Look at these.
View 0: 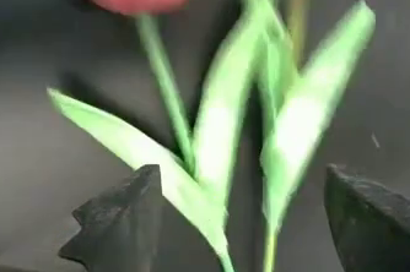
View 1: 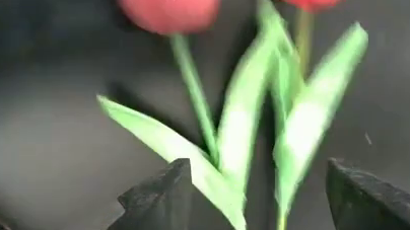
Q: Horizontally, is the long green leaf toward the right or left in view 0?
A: right
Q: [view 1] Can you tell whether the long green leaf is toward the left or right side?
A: right
